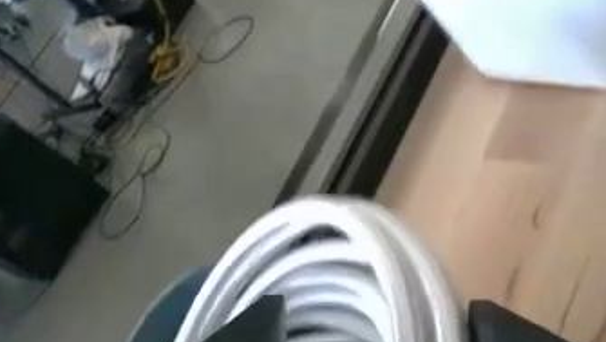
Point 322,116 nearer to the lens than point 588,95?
no
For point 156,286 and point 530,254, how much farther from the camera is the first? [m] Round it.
1.8 m
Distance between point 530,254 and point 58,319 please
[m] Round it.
2.4 m
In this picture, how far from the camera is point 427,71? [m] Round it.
0.3 m
